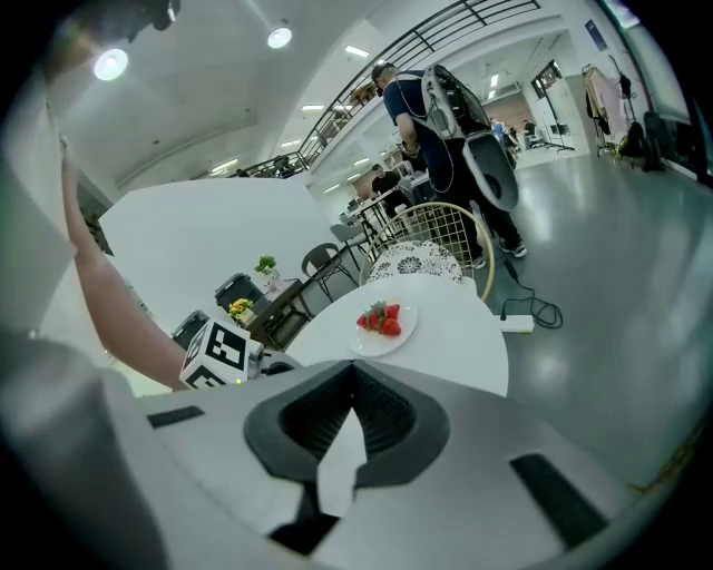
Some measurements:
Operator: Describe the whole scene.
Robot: A gripper is in the foreground, facing a round white table with a plate of red fruit on it. Behind the table are a wire-backed chair and a person carrying a large pack on their back. The setting is a bright indoor space with a shiny floor, more furniture and an upper level with railings.
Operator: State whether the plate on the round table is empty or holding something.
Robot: Holding something
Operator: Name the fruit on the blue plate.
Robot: The plate is white, not blue, and the red fruit on it looks like strawberries.
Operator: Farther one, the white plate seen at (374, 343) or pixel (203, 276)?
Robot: Pixel (203, 276)
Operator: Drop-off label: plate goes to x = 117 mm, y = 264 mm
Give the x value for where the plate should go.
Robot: 117 mm
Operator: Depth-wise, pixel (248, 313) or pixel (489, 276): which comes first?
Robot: Pixel (489, 276)
